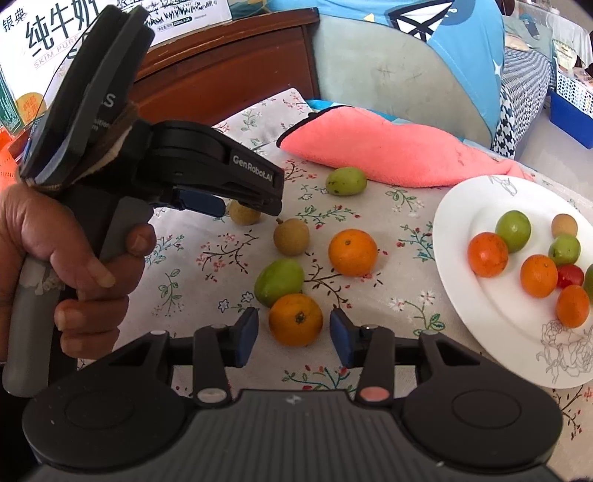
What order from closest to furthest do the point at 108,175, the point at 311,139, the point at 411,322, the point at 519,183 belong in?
the point at 108,175 < the point at 411,322 < the point at 519,183 < the point at 311,139

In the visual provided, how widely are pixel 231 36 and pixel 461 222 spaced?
0.355 metres

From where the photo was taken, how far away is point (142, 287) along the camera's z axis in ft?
0.729

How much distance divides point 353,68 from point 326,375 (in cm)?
43.9

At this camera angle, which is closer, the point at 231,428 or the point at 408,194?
the point at 231,428

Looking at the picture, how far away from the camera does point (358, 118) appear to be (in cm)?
29.2

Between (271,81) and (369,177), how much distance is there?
25.6 cm

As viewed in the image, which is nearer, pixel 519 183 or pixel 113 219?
pixel 113 219

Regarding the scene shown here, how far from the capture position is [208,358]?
0.072m

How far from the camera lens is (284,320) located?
0.150m

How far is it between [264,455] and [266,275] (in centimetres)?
14.0

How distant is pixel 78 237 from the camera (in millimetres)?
90

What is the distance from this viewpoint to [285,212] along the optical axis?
9.74 inches

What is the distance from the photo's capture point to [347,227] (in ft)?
0.730

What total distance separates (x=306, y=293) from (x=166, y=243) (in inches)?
6.00

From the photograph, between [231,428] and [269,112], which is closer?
[231,428]

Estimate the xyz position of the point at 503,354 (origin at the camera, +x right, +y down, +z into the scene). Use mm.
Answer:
(123, 61, 118)

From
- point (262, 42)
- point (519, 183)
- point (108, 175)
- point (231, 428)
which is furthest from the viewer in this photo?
point (262, 42)

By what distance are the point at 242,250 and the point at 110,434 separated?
0.193m

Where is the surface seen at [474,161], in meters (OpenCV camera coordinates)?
(0.188, -0.091, 0.230)

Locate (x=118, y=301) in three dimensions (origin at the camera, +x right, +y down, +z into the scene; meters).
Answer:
(-0.090, 0.027, 0.120)

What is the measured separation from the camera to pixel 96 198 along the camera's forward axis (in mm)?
106

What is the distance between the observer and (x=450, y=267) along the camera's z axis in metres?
0.164
